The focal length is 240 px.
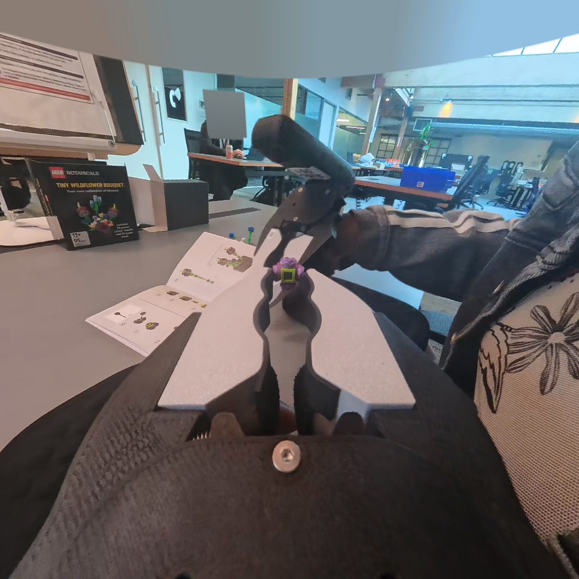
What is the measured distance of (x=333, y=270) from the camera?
299 millimetres

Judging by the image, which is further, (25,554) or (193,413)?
(25,554)

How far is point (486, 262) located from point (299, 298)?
22.0 cm

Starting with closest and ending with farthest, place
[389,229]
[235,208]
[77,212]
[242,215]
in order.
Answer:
[389,229]
[77,212]
[242,215]
[235,208]

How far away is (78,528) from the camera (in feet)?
0.14

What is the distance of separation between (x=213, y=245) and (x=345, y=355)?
1.042 ft

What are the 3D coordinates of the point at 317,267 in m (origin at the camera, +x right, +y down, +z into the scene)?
(0.030, -0.024, 0.263)

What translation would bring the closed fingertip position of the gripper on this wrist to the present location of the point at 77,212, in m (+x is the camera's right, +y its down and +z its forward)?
(-0.342, -0.116, 0.249)

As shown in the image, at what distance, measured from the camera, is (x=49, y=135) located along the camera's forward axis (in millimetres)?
405

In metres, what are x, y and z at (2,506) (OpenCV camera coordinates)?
(-0.136, 0.103, 0.115)

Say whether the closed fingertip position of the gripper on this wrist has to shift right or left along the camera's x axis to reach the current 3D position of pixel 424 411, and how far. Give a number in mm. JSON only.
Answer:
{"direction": "right", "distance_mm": 35}

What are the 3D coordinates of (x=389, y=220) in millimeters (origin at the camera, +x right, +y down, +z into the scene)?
(125, -86, 304)

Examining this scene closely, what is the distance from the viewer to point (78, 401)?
0.16 metres

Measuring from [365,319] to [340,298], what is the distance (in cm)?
1.6

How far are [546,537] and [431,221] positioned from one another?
0.28 meters

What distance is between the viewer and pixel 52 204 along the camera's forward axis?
366 millimetres

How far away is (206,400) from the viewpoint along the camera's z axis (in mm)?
64

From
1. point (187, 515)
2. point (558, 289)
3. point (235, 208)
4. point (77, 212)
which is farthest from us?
point (235, 208)

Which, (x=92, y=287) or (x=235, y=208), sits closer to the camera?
(x=92, y=287)

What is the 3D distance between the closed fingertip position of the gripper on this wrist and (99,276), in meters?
0.34

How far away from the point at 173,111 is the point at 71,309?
19.373 ft

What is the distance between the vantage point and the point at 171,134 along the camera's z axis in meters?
4.76

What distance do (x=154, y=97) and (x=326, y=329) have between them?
5.99 meters

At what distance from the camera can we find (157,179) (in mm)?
500

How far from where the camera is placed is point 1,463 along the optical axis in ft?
0.42

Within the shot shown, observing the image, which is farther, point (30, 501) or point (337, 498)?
point (30, 501)

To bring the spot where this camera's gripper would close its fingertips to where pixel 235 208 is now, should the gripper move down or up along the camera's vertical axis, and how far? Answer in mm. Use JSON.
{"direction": "up", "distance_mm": 270}
